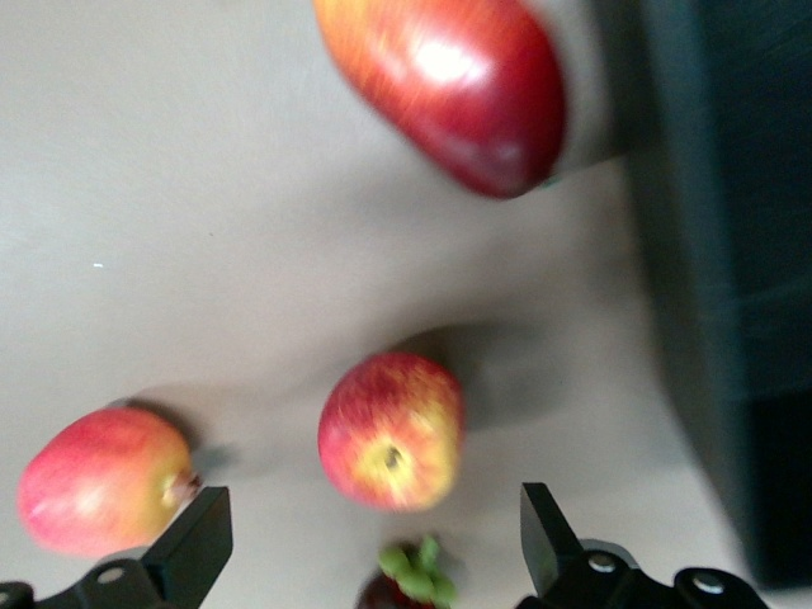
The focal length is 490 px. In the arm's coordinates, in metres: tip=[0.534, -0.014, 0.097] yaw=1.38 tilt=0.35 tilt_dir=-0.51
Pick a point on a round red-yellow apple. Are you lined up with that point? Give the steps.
Round red-yellow apple: pixel (390, 430)
Spot straight below the gripper: (399, 402)
Offset right in the picture ~ -0.004 m
Offset up in the picture ~ -0.010 m
Picture right, in the arm's axes = (cos(yaw), sin(yaw)) = (cos(1.38), sin(1.38)) = (0.190, 0.982)
Picture up, in the arm's axes = (-sin(yaw), cos(yaw)) = (-0.982, 0.190)
Move = offset right * picture right + offset up * picture up = -0.004 * (0.190, 0.982) + (-0.010) * (-0.982, 0.190) = (0.009, -0.006) m
New position = tip + move = (0.534, -0.014) + (0.009, -0.006) = (0.543, -0.020) m
Length of the move = sqrt(0.009**2 + (-0.006)**2) = 0.011 m
Lined up (within 0.02 m)? 0.011 < 0.02, so yes
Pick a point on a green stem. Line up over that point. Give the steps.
Green stem: pixel (409, 581)
Spot straight below the gripper: (399, 402)
Offset right in the picture ~ -0.001 m
Offset up in the picture ~ -0.145 m
Picture right, in the arm's axes = (cos(yaw), sin(yaw)) = (cos(1.38), sin(1.38)) = (0.190, 0.982)
Picture up, in the arm's axes = (-sin(yaw), cos(yaw)) = (-0.982, 0.190)
Move = offset right * picture right + offset up * picture up = -0.001 * (0.190, 0.982) + (-0.145) * (-0.982, 0.190) = (0.142, -0.029) m
New position = tip + move = (0.534, -0.014) + (0.142, -0.029) = (0.676, -0.043) m
Length of the move = sqrt(0.142**2 + (-0.029)**2) = 0.145 m
Lined up already (within 0.02 m)? 0.145 >= 0.02, so no
